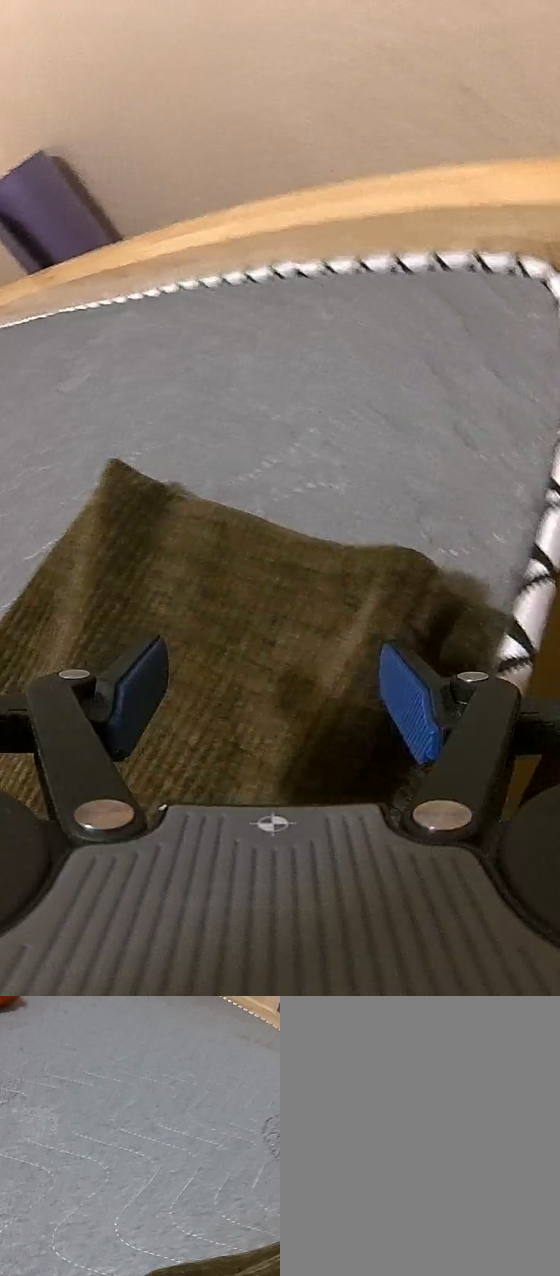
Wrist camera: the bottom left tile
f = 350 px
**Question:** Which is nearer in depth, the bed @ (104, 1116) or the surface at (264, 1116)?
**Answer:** The bed @ (104, 1116).

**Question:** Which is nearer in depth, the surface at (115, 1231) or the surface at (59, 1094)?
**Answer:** The surface at (115, 1231).

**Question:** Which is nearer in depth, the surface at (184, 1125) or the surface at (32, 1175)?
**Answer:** The surface at (32, 1175).

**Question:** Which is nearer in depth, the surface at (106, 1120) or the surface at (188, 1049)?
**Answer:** The surface at (106, 1120).

